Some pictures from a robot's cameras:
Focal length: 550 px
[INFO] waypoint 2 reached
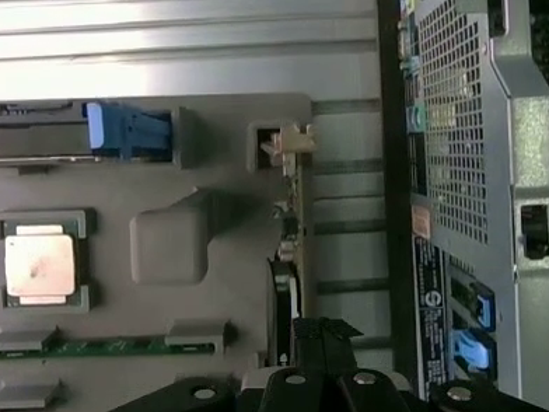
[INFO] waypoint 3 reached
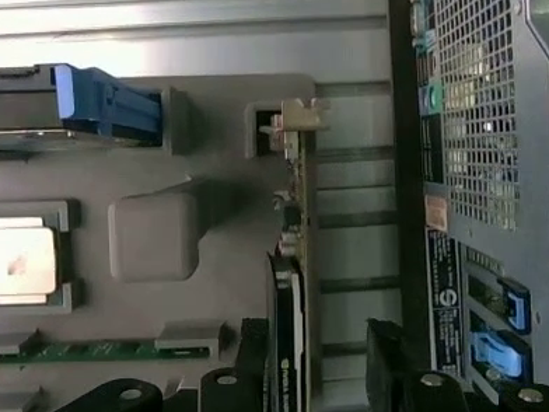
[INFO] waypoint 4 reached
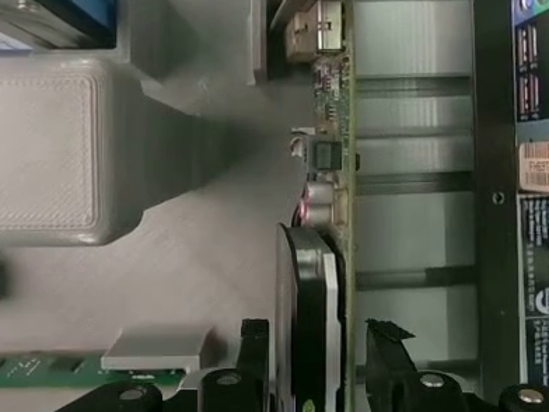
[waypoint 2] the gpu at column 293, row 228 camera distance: 28.9 cm.
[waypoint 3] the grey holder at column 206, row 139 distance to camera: 32.9 cm.
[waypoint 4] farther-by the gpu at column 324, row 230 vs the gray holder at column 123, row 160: 6.9 cm.
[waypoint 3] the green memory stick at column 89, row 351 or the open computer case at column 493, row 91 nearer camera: The open computer case.
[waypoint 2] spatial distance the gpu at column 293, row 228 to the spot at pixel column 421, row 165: 8.7 cm.
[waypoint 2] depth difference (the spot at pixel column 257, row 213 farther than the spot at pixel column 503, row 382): 14.7 cm.
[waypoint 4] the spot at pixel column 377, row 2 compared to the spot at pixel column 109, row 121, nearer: The spot at pixel column 109, row 121.
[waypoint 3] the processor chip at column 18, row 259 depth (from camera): 31.9 cm.
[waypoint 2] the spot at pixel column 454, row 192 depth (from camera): 26.4 cm.
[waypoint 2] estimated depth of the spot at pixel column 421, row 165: 31.7 cm.
